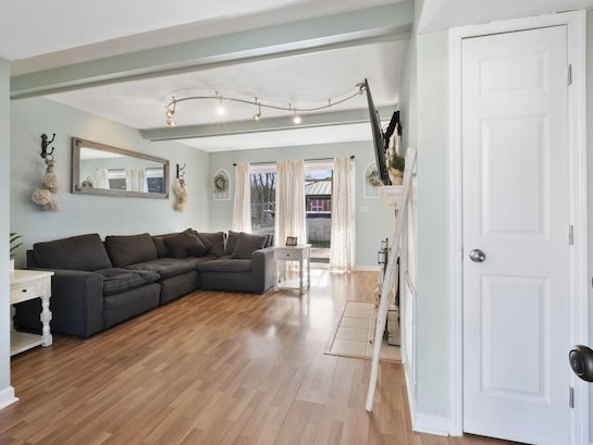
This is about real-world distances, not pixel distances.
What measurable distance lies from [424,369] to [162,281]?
125 inches

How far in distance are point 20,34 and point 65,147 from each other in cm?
251

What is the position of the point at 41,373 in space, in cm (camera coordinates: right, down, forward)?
(-186, 110, 223)

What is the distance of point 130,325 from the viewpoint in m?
3.20

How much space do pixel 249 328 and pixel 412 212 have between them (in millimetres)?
2032

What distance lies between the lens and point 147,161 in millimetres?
5103

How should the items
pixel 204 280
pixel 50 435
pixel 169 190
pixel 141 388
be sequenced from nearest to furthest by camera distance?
pixel 50 435 < pixel 141 388 < pixel 204 280 < pixel 169 190

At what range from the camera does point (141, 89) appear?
3366mm

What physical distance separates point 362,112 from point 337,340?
112 inches

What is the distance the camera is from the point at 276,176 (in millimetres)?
6555

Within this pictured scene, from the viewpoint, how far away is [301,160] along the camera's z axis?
21.0ft

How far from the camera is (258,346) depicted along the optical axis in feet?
9.08

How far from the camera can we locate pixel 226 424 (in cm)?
174

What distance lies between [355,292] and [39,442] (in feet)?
12.3

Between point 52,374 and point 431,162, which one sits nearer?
point 431,162

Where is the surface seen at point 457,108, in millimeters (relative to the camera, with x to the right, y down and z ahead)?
(832, -592, 1683)

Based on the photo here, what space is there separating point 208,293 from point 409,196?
335cm

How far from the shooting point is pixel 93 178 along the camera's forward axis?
417cm

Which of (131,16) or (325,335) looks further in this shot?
(325,335)

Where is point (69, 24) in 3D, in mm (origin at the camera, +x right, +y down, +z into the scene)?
(-1250, -1086, 1696)

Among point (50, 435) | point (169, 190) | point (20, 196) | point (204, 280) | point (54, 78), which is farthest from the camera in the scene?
point (169, 190)

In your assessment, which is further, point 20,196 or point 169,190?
point 169,190

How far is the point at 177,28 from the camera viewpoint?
2.22 metres
